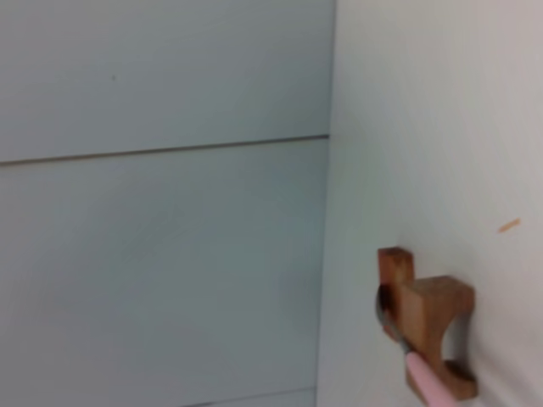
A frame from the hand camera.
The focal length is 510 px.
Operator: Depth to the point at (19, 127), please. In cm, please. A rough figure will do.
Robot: 50 cm
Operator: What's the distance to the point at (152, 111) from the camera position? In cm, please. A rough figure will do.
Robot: 52 cm
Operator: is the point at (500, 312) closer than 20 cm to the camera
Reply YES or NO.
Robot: NO
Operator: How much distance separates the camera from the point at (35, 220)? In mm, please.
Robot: 551 mm
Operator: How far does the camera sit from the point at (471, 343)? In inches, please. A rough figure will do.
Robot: 11 in
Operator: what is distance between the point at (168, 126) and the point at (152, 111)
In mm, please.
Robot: 22 mm
